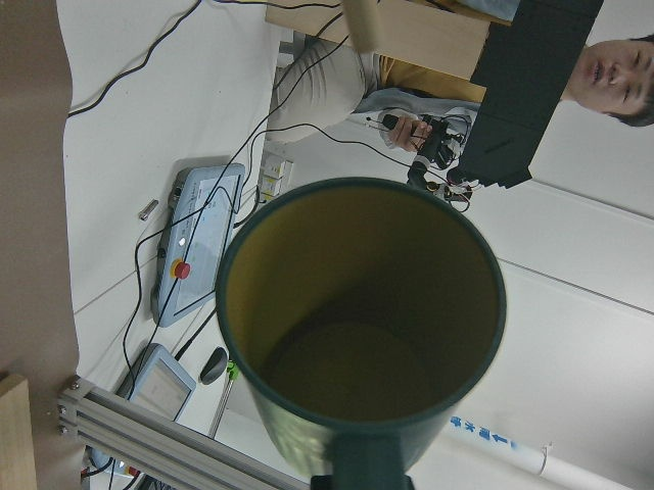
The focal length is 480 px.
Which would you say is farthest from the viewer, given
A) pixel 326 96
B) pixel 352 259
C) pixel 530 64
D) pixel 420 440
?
pixel 326 96

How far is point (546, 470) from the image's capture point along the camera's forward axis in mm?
2344

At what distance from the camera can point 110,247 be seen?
681mm

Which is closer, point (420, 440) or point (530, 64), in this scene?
point (420, 440)

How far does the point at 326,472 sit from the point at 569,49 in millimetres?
840

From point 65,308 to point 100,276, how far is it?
23.3cm

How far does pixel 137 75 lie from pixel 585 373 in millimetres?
2576

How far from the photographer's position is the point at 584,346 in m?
2.397

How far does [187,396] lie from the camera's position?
1.103m

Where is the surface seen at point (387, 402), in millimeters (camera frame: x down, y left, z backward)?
(56, -22, -172)

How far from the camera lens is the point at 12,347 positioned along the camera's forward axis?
414 millimetres

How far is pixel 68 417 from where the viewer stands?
0.501 m

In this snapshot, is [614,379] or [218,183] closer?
[218,183]

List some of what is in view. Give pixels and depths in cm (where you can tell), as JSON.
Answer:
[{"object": "wooden peg", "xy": [361, 20], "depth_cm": 17.2}, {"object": "tablet", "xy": [199, 251], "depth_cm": 89.7}, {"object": "person", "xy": [617, 72]}, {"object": "white table", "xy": [134, 142], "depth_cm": 64.9}, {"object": "cup", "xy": [361, 336], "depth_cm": 19.0}, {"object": "brown mat", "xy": [31, 203], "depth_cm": 37.8}]

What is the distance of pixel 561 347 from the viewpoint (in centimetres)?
243.6

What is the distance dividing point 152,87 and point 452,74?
50.1cm

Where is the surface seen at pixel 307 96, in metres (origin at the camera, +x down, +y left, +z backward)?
(-0.363, 0.049, -1.139)

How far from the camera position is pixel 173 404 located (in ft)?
3.420
